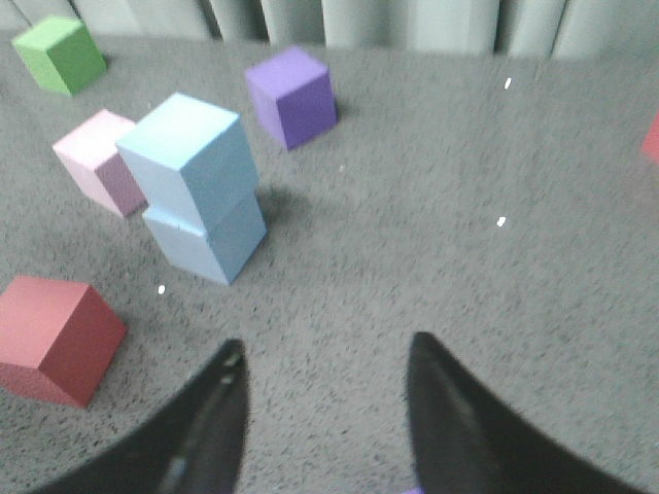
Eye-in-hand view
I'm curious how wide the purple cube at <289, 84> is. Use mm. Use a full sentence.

Measured across, the purple cube at <289, 84> comes to 79 mm.

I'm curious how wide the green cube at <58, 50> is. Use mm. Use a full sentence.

Measured across, the green cube at <58, 50> comes to 82 mm.

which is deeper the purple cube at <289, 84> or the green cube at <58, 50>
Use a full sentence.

Comparing how far the purple cube at <289, 84> and the green cube at <58, 50> are from the camera, the farther is the green cube.

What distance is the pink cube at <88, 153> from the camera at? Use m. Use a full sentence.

Seen from the camera, the pink cube at <88, 153> lies at a depth of 0.434 m.

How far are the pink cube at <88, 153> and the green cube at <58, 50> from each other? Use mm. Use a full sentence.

The pink cube at <88, 153> and the green cube at <58, 50> are 228 mm apart.

